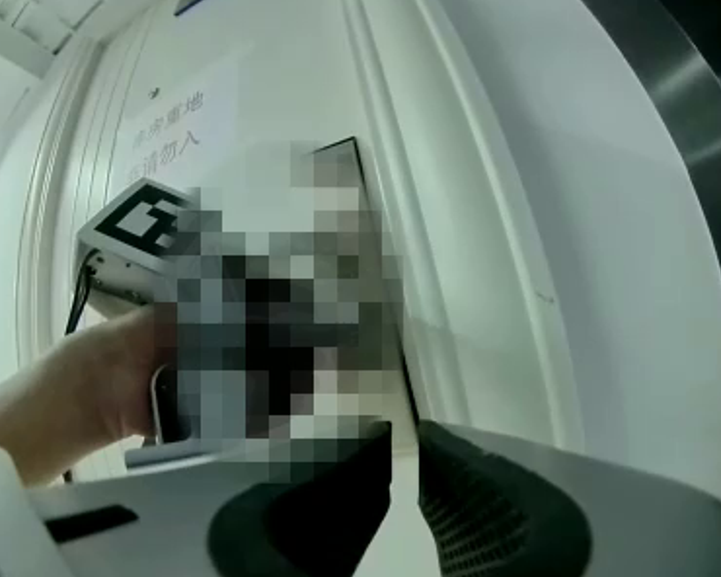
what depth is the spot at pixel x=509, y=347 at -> about 19.5 centimetres
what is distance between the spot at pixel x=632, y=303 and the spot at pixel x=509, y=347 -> about 12.1 centimetres
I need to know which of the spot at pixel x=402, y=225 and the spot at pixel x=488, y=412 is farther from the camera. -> the spot at pixel x=402, y=225
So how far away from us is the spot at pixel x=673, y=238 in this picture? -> about 17.2 centimetres
